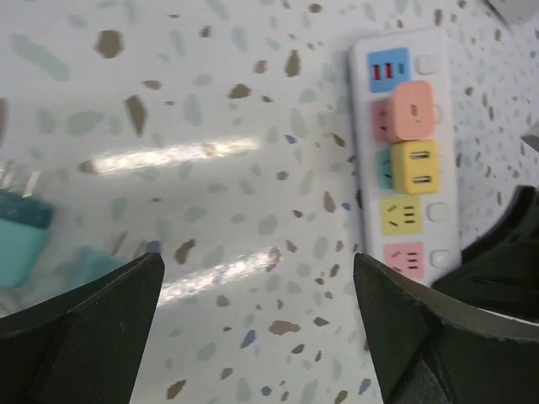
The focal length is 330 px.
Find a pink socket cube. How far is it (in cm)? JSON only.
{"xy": [410, 119], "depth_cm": 23.9}
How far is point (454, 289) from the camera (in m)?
0.278
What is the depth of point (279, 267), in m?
0.271
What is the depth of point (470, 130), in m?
0.419
